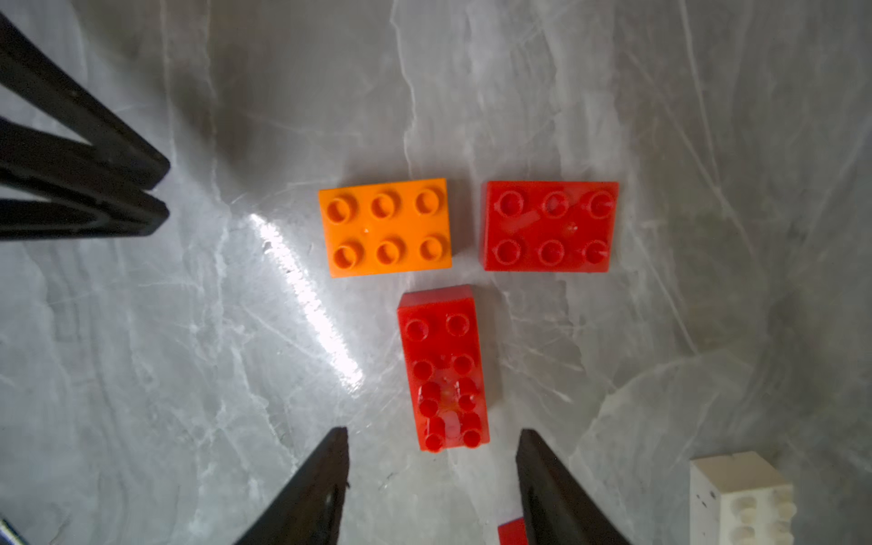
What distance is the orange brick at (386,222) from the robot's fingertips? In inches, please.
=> About 2.9 inches.
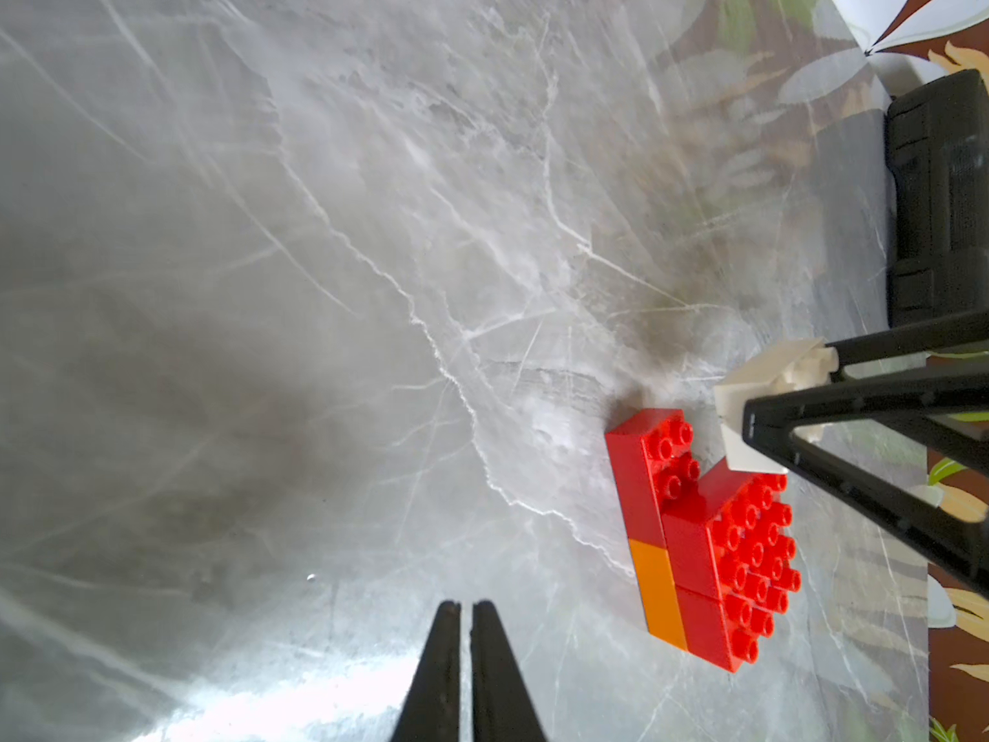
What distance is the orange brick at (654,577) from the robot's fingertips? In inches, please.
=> About 5.3 inches.
